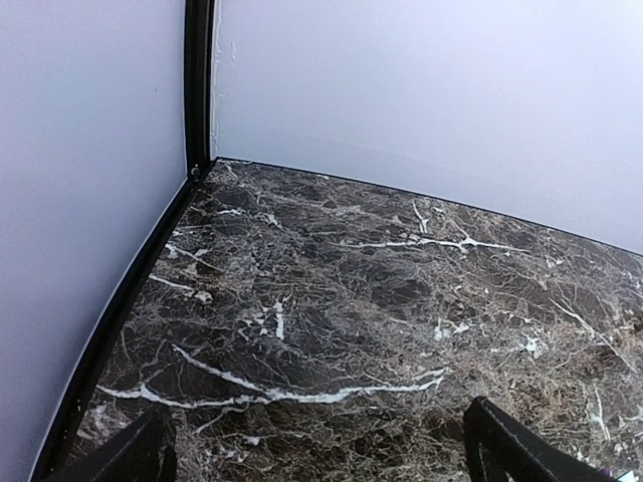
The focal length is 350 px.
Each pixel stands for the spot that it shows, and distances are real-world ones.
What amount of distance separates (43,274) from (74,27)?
0.18m

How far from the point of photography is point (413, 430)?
0.23m

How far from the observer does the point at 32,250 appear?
0.604 ft

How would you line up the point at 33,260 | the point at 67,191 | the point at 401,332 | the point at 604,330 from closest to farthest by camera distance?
the point at 33,260 → the point at 67,191 → the point at 401,332 → the point at 604,330

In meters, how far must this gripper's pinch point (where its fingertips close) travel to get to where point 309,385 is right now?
0.17

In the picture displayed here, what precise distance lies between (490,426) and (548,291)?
1.271 feet

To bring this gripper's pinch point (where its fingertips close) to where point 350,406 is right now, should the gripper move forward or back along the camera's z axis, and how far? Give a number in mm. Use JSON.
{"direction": "forward", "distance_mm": 149}

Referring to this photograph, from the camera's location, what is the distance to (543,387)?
267 mm

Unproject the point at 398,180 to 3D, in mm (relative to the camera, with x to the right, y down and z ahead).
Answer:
(129, -94, 504)

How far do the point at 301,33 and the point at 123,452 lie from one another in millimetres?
448

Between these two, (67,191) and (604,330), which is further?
(604,330)

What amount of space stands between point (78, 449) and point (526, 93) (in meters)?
0.62

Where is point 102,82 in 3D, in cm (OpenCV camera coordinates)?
(-17.8, -13.5, 23.3)

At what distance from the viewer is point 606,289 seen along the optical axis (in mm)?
393

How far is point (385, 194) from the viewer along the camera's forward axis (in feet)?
1.53

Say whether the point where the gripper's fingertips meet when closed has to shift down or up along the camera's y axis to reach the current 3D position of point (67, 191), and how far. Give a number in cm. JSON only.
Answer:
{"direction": "up", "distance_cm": 9.4}

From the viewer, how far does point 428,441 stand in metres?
0.23

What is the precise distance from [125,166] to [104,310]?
144mm

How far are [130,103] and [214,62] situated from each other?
17.3cm

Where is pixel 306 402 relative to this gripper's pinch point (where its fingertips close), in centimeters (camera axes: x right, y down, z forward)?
(-0.7, 6.6, 14.7)

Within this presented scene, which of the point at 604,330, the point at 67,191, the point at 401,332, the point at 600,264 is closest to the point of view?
the point at 67,191

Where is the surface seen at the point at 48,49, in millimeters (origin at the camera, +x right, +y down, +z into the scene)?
(-177, -129, 158)

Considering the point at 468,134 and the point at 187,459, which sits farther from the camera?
the point at 468,134

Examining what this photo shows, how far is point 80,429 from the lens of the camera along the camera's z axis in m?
0.18

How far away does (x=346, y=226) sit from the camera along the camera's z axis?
1.313 feet

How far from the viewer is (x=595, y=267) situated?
0.43 metres

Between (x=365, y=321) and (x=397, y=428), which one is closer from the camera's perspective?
(x=397, y=428)
